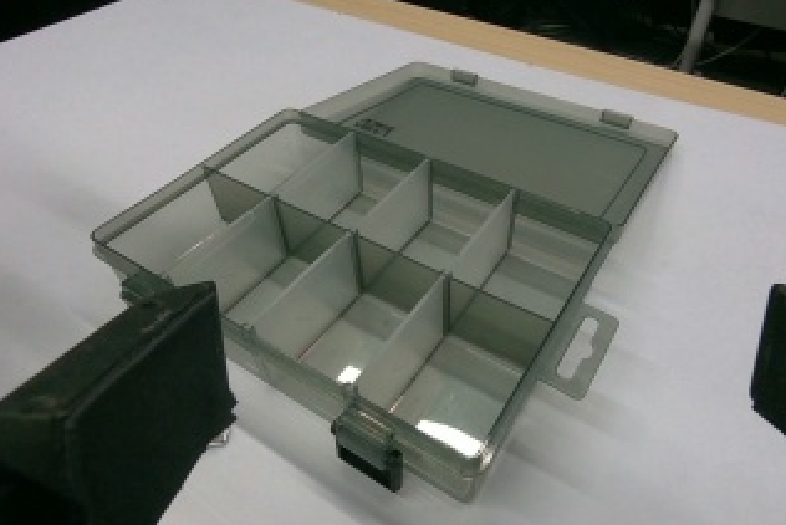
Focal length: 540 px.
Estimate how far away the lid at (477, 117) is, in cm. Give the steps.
True span ~ 20.1 cm
Edges: (373, 80), (647, 179)
Apparent span = sqrt((647 - 373)**2 + (179 - 80)**2) = 291 px
Distance = focal length * true span / apparent span = 540 * 20.1 / 291 = 37.3 cm
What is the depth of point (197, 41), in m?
0.47
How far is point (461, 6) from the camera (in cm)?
188.3
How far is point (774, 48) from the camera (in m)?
1.74
